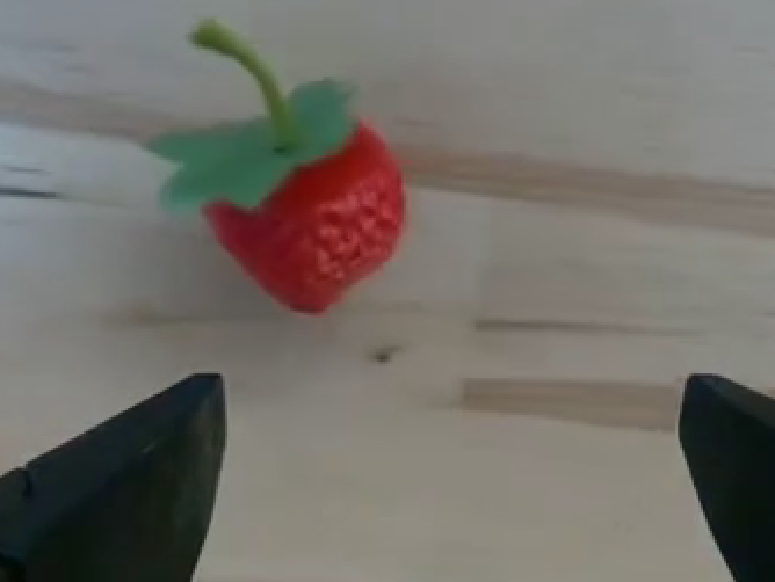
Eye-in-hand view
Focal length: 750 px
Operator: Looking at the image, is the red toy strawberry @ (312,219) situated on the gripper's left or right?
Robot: left
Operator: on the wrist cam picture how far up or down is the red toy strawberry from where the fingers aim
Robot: up 0.024 m
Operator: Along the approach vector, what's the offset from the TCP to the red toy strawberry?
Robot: 0.019 m
